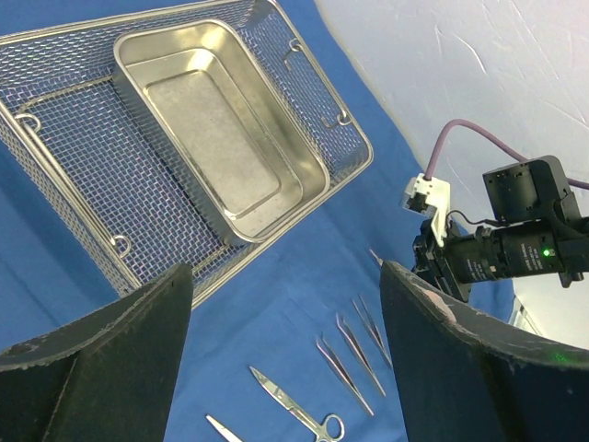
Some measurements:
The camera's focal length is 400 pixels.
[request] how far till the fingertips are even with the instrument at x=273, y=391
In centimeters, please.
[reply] approx. 4.2 cm
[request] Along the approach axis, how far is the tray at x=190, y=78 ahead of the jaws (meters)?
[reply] approx. 0.338 m
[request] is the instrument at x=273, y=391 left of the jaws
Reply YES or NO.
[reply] YES
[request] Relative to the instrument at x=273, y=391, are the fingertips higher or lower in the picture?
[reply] higher
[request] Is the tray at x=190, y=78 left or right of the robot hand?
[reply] left
